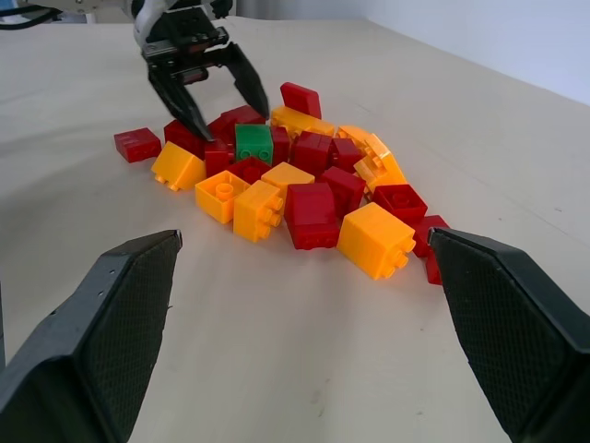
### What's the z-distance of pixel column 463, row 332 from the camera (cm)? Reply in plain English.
Pixel column 463, row 332 sits 8.5 cm from the camera.

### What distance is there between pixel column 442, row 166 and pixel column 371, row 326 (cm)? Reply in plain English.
Pixel column 371, row 326 lies at a distance from pixel column 442, row 166 of about 22.5 cm.

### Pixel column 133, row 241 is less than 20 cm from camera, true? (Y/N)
Y

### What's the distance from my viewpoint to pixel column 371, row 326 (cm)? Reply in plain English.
The range from the camera to pixel column 371, row 326 is 21.5 cm.

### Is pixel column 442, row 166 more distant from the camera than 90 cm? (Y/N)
N

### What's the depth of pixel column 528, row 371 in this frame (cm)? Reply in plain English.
Looking through the camera, pixel column 528, row 371 is about 6.4 cm away.

